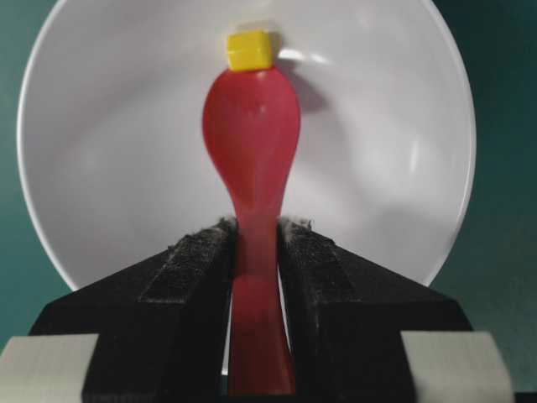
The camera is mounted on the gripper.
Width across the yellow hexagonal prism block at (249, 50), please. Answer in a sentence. I'd put it at 0.015 m.
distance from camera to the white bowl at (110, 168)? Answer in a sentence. Its depth is about 0.211 m.
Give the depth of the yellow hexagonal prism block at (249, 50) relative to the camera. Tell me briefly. Maybe 0.189 m.
